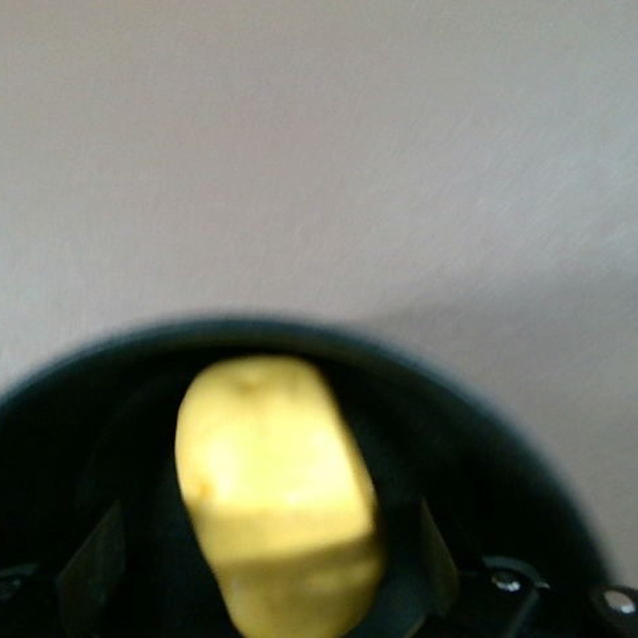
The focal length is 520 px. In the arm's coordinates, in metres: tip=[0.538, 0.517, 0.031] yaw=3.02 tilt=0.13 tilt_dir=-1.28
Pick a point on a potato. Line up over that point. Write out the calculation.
Potato: pixel (273, 491)
Spot straight below the gripper: (272, 508)
Gap right in the picture ≈ 0.003 m
Gap up in the picture ≈ 0.014 m
Picture right, in the arm's axes = (cos(yaw), sin(yaw)) = (cos(3.02), sin(3.02)) = (-0.993, 0.121)
Picture up, in the arm's axes = (-sin(yaw), cos(yaw)) = (-0.121, -0.993)
Move = gap right × picture right + gap up × picture up = 0.003 × (-0.993, 0.121) + 0.014 × (-0.121, -0.993) = (-0.005, -0.014) m
Target = tip + move = (0.538, 0.517) + (-0.005, -0.014) = (0.533, 0.503) m
Distance to move = √((-0.005)² + (-0.014)²) = 0.015 m
Lined up already (within 0.02 m)? 0.015 < 0.02, so yes
